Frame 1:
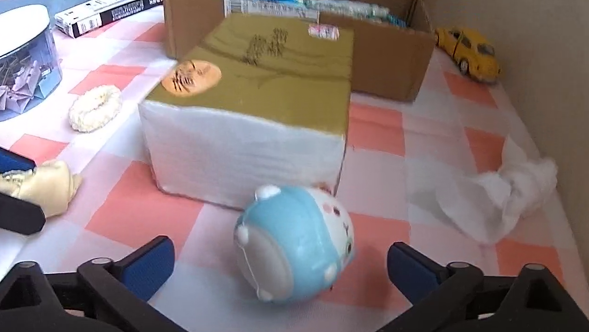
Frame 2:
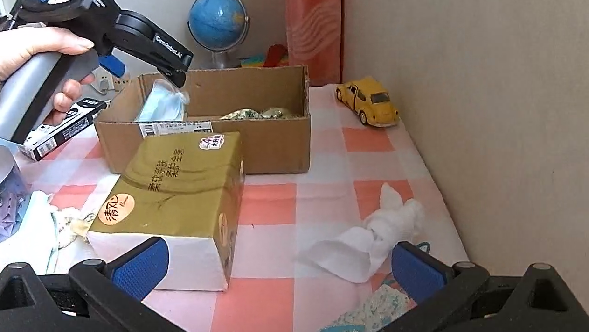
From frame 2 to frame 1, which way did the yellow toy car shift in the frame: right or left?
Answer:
right
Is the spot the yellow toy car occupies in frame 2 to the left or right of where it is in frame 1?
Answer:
left
